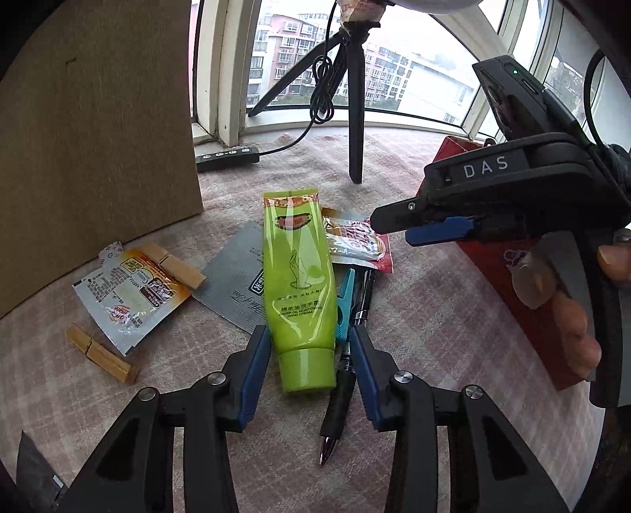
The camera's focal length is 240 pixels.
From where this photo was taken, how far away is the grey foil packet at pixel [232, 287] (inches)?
5.7 in.
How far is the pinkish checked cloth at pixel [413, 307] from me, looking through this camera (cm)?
16.6 cm.
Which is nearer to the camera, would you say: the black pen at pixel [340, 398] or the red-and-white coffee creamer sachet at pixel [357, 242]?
The black pen.
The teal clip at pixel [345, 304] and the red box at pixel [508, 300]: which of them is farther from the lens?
The red box.
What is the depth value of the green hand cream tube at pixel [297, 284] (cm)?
13.5 cm.
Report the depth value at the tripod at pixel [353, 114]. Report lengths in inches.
8.4 in.
